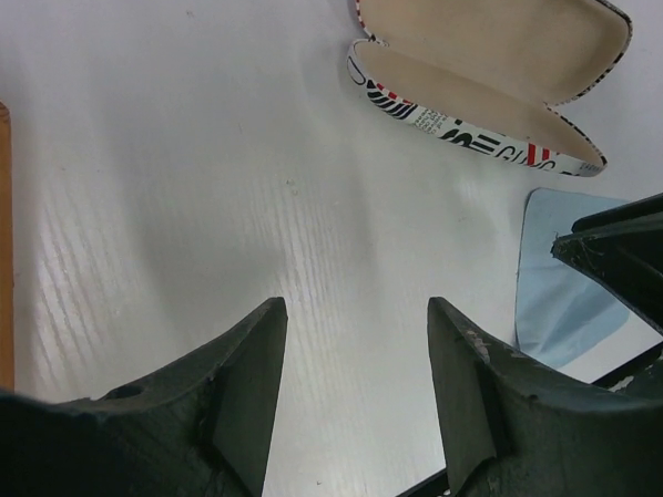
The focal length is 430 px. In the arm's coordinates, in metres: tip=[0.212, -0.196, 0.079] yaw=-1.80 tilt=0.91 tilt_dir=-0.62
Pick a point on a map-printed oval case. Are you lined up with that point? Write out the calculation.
Map-printed oval case: pixel (469, 63)
Spot straight below the gripper: (292, 281)
Gap right in the image ~ 0.105 m
Gap up in the image ~ 0.120 m
Image right, in the arm's axes = (cos(yaw), sin(yaw)) = (cos(-1.80), sin(-1.80)) = (-0.227, -0.974)
Image up, in the arm's axes = (-sin(yaw), cos(yaw)) = (0.974, -0.227)
Move = gap right * image right + gap up * image up = 0.105 * (-0.227, -0.974) + 0.120 * (0.974, -0.227) = (0.093, -0.130) m
Target = tip + move = (0.212, -0.196) + (0.093, -0.130) = (0.305, -0.326) m
Length of the move = sqrt(0.093**2 + (-0.130)**2) = 0.160 m
Lined up (within 0.02 m)? 0.160 >= 0.02, so no
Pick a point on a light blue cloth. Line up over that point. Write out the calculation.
Light blue cloth: pixel (565, 312)
Spot straight below the gripper: (292, 281)
Gap right in the image ~ 0.200 m
Gap up in the image ~ -0.035 m
Image right, in the arm's axes = (cos(yaw), sin(yaw)) = (cos(-1.80), sin(-1.80)) = (-0.227, -0.974)
Image up, in the arm's axes = (-sin(yaw), cos(yaw)) = (0.974, -0.227)
Move = gap right * image right + gap up * image up = 0.200 * (-0.227, -0.974) + (-0.035) * (0.974, -0.227) = (-0.079, -0.187) m
Target = tip + move = (0.212, -0.196) + (-0.079, -0.187) = (0.133, -0.383) m
Length of the move = sqrt((-0.079)**2 + (-0.187)**2) = 0.203 m
Lined up already (within 0.02 m)? 0.203 >= 0.02, so no
